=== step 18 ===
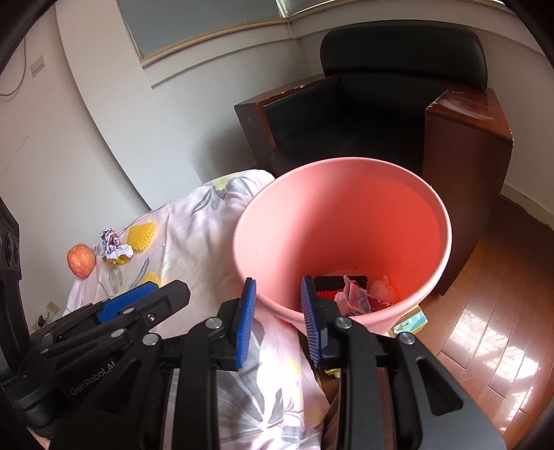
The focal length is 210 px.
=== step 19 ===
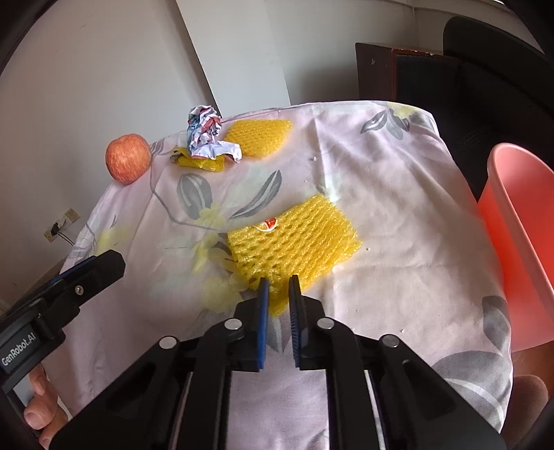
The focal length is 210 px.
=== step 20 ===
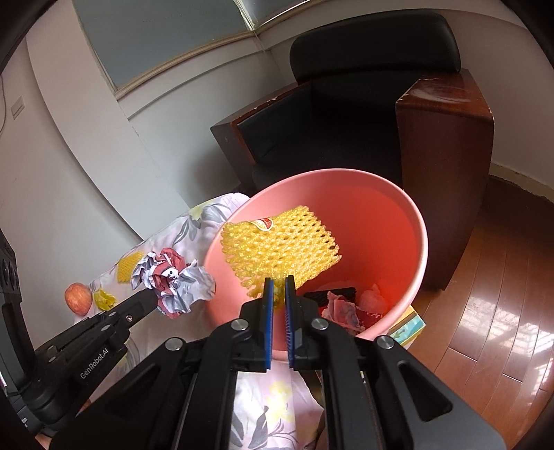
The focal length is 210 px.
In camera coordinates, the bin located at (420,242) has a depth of 141 mm.
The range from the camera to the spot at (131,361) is 198 mm.
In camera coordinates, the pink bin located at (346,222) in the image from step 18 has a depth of 325 mm.
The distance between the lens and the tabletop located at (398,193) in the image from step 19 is 155 mm.
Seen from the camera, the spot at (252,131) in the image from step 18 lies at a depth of 789 mm.
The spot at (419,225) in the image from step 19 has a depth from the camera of 135 mm.
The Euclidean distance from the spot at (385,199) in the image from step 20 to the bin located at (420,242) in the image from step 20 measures 81 mm.
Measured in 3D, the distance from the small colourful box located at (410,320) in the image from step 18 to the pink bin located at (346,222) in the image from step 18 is 216 mm.
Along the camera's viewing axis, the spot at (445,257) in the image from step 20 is 412 mm out.
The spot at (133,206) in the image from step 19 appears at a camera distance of 237 mm.
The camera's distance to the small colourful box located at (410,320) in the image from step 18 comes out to 297 mm.
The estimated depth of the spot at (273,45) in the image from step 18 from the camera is 979 mm.
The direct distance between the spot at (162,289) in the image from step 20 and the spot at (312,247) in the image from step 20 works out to 124 mm.
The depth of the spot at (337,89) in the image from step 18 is 806 mm.
